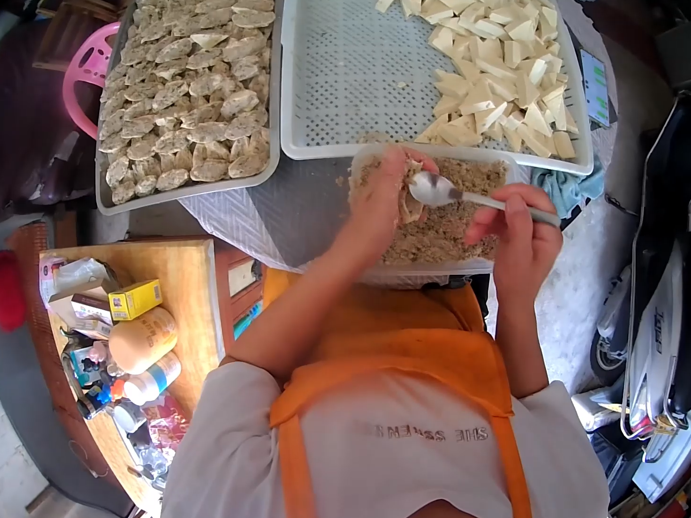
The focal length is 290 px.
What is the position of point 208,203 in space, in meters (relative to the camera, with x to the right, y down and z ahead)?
(-0.202, -0.085, 0.390)

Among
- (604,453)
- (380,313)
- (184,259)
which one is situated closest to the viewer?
(380,313)

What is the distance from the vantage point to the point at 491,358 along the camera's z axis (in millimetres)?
255

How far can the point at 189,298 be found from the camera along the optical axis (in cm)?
56.6

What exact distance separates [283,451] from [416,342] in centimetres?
18.2

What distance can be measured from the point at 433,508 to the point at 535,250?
21.5 centimetres

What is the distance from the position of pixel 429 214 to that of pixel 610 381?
4.267 ft

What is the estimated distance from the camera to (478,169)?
338mm

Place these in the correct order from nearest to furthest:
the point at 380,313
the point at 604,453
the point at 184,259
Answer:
the point at 380,313 < the point at 184,259 < the point at 604,453

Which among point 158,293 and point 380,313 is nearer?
point 380,313

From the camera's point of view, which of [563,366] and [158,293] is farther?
[563,366]

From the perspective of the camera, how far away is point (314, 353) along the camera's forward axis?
310 mm

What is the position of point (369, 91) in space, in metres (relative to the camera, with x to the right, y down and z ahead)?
(0.030, -0.233, 0.353)

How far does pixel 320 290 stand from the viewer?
0.910 ft

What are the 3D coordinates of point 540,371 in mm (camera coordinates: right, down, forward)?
(250, 142, 291)

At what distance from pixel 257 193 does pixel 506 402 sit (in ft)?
1.28

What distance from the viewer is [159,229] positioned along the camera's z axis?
42.94 inches

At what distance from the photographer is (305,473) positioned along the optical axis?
15.4cm

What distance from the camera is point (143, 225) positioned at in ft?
3.67

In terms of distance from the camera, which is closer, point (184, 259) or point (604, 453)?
point (184, 259)

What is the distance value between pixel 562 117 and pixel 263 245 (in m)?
0.49

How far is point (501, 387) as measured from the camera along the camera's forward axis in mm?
224

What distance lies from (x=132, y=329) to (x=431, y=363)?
51.9 centimetres
